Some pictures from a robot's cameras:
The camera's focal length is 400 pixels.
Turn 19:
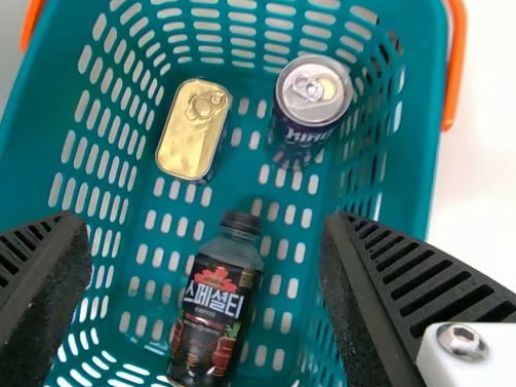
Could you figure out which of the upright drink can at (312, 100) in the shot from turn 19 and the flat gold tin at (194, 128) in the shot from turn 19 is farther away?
The flat gold tin
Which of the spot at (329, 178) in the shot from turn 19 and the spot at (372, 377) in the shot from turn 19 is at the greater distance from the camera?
The spot at (329, 178) in the shot from turn 19
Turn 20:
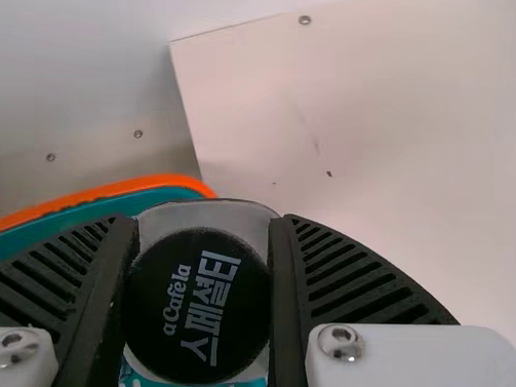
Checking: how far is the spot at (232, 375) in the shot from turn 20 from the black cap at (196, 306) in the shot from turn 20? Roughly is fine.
2 cm
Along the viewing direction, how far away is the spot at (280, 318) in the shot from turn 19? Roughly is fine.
41 cm
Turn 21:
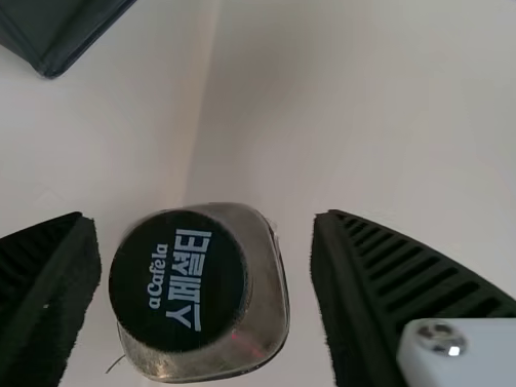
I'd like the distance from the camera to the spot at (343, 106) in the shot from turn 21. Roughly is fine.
30 cm
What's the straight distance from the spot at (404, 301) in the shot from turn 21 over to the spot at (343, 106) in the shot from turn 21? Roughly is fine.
24 cm
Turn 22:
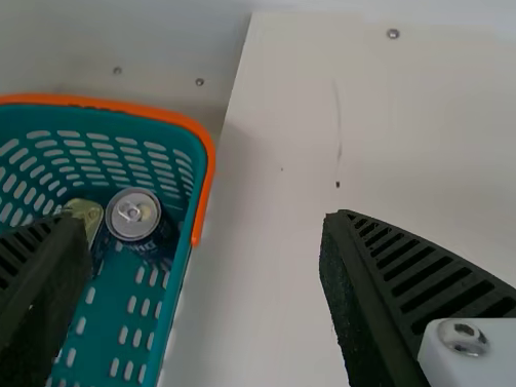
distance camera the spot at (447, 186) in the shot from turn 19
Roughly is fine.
30 cm
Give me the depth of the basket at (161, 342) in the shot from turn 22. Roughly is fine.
29 cm
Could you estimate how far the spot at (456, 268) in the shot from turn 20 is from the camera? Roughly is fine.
38 cm
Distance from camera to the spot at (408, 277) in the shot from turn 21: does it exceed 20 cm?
No
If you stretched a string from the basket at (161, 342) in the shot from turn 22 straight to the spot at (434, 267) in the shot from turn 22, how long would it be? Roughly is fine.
25 cm
